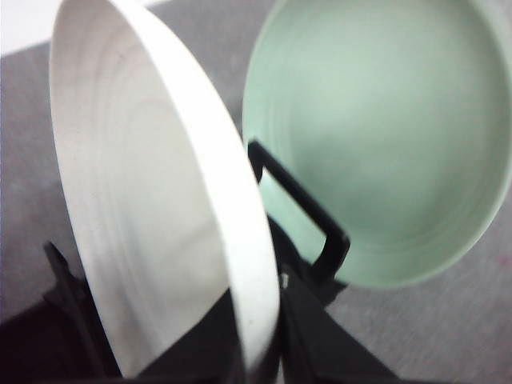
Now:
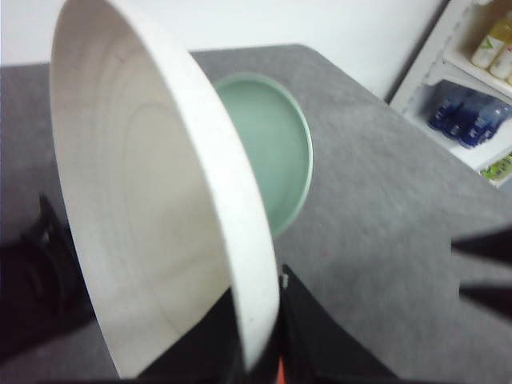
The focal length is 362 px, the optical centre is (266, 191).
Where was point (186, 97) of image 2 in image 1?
moved
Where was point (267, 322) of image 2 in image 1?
moved
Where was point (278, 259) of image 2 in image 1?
[428, 279]
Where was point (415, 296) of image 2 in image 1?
out of view
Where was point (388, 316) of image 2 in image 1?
out of view
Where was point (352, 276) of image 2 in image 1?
out of view
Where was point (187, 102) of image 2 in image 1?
moved
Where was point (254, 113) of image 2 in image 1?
[361, 39]
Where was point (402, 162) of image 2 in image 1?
out of view
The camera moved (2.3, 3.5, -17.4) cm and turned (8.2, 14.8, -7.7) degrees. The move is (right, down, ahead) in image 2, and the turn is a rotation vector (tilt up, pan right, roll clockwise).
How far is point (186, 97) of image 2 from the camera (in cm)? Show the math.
Same point in image 1: it moved, so can't triangulate
Estimated depth ≈ 8.9 cm
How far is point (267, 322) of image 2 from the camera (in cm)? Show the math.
Same point in image 1: it moved, so can't triangulate
Estimated depth ≈ 9.4 cm
